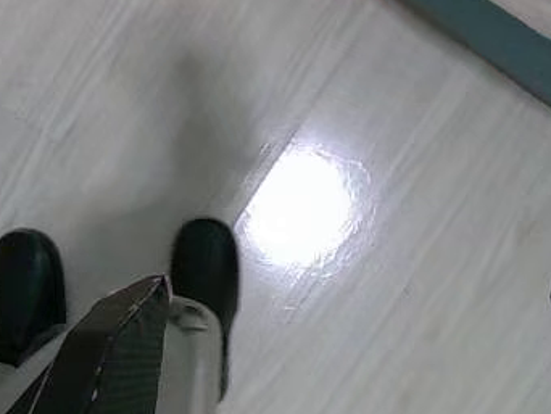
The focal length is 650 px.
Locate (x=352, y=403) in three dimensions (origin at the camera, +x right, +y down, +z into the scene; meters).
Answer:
(0.081, 0.206, 0.680)

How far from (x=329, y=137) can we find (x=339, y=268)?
0.441ft

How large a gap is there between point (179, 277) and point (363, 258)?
0.187 m

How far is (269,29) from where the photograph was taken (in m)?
0.660

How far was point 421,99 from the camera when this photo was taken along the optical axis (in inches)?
26.33

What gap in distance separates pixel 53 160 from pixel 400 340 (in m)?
0.396

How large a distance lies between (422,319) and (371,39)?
296 mm

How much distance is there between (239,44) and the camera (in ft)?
2.163

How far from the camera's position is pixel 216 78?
66.0 centimetres

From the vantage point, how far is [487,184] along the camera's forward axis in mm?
677

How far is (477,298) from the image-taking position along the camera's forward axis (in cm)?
68.3

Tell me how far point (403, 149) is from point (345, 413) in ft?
0.927

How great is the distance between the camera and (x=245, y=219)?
0.666 m

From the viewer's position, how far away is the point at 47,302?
2.117ft

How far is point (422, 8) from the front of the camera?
0.614 meters

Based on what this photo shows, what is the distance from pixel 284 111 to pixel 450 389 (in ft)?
1.118

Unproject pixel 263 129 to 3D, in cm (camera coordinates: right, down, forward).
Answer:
(-1.1, -7.8, 66.3)

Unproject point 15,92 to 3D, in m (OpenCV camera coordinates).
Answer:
(-0.253, -0.111, 0.653)
